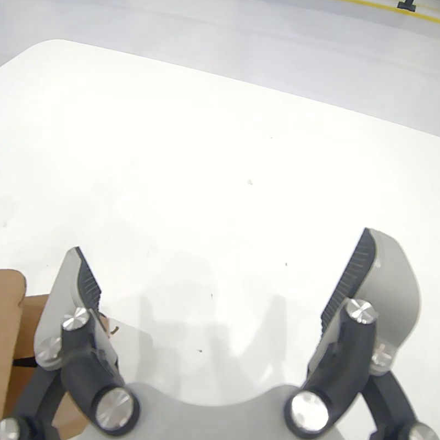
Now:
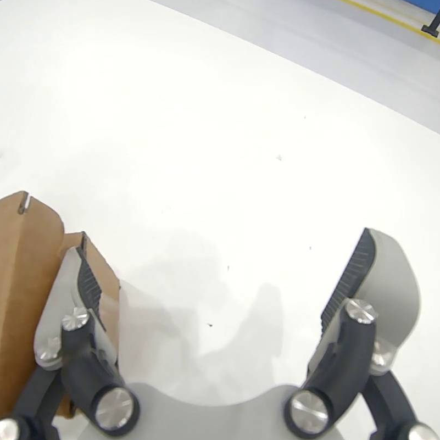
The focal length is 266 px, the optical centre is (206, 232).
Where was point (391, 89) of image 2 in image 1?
[377, 71]
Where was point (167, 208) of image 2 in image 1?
[161, 239]
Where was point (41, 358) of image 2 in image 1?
on the gripper
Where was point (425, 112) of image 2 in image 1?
[416, 87]
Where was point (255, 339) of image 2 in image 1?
[252, 347]
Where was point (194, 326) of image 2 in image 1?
[196, 343]
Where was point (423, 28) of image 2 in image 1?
[399, 5]
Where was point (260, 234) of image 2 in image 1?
[246, 250]
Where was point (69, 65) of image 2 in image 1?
[60, 124]
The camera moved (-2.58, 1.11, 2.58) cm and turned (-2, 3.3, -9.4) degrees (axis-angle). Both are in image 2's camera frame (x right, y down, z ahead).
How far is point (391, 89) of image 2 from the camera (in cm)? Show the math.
Same point in image 1: (377, 71)
Lens distortion: small
Without the rotation = (377, 71) rotated by (2, -3.3, 9.4) degrees = (383, 93)
Disparity in x = 383 - 391 = -8 px, too small to triangulate
Depth ≈ 154.0 cm
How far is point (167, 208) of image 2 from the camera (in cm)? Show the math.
Same point in image 1: (161, 239)
Lens distortion: small
Without the rotation = (161, 239) rotated by (2, -3.3, 9.4) degrees = (145, 221)
Disparity in x = 145 - 167 = -22 px
Pixels from centre = 145 - 206 = -61 px
Depth = (focal length * move right - pixels from centre * move ahead) / disparity = (266 * (-2.58) - (-61) * 2.58) / (-22) = (-686.28 - (-157.38)) / (-22) = -528.9 / (-22) = 24.0 cm
